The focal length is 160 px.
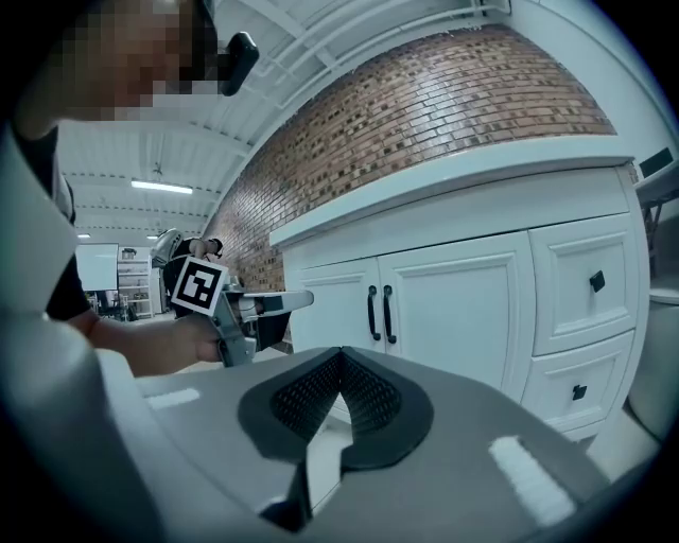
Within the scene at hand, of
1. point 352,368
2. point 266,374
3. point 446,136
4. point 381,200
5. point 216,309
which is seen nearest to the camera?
point 266,374

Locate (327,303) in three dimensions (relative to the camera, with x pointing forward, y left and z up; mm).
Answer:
(423, 36, -91)

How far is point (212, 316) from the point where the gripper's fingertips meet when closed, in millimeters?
163

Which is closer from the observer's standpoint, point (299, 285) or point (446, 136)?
point (299, 285)

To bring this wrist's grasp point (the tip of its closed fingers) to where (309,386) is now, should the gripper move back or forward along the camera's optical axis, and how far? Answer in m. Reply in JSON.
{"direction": "back", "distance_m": 0.033}

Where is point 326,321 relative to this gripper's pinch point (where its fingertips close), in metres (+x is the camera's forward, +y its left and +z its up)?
(0.322, 0.033, -0.090)

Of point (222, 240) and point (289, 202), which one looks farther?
point (222, 240)

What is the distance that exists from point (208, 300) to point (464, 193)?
1.395 feet

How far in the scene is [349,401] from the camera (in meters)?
0.089

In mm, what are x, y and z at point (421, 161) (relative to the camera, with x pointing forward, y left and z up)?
(639, -389, 523)

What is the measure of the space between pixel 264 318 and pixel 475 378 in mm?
394

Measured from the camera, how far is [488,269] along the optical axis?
0.210 meters

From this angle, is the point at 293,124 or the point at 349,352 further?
the point at 293,124

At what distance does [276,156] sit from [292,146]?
0.905ft

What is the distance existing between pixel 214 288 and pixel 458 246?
1.225 feet

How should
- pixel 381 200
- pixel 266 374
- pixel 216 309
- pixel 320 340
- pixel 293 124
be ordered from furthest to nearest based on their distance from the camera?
pixel 293 124, pixel 320 340, pixel 381 200, pixel 216 309, pixel 266 374

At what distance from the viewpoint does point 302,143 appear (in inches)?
45.36

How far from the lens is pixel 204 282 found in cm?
16.7

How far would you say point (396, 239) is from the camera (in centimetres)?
30.8

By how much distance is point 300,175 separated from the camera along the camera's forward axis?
1163mm

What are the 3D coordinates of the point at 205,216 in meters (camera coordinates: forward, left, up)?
(3.603, 3.814, 1.499)

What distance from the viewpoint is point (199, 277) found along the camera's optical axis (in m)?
0.166

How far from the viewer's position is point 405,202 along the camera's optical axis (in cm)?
28.5

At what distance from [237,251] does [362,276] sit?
2219 millimetres

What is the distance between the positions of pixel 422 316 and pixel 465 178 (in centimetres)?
25.4

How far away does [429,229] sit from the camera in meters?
0.270

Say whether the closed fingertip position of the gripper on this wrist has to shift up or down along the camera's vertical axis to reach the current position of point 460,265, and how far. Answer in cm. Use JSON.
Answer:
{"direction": "up", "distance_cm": 6.1}
